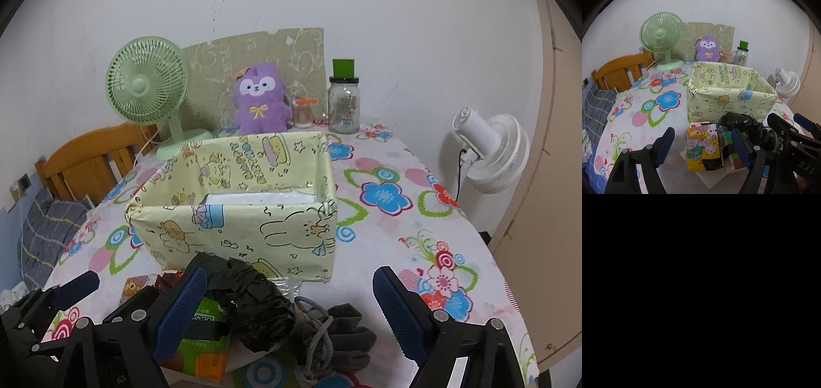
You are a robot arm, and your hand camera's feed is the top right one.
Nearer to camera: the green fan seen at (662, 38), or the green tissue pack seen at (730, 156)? green tissue pack
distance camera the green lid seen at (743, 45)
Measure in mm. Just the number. 416
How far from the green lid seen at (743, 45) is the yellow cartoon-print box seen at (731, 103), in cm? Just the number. 47.0
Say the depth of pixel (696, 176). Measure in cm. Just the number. 12.6
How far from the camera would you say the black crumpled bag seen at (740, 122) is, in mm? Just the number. 150
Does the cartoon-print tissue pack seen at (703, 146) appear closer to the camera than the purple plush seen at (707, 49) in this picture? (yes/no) Yes
